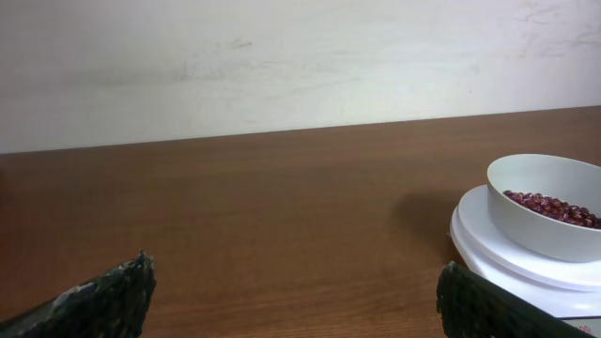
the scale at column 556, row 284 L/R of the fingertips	right
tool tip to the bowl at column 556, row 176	34.9cm
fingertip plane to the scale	11.3cm
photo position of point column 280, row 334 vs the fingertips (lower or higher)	lower
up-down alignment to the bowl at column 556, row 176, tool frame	down 7.4cm
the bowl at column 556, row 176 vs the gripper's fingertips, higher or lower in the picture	higher
